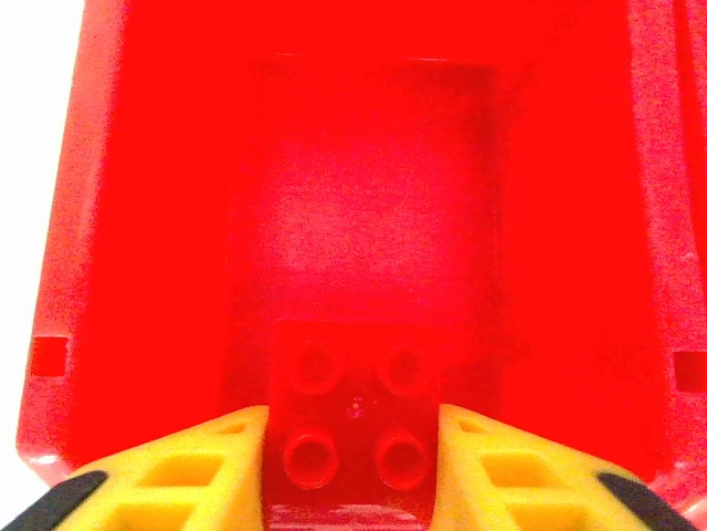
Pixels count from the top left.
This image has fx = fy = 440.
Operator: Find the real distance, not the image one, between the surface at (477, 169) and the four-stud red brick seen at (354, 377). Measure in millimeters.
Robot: About 108 mm apart.
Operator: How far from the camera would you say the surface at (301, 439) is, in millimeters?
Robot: Estimated at 77 mm.
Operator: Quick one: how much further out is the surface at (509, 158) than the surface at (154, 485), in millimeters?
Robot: The gap is 82 mm.
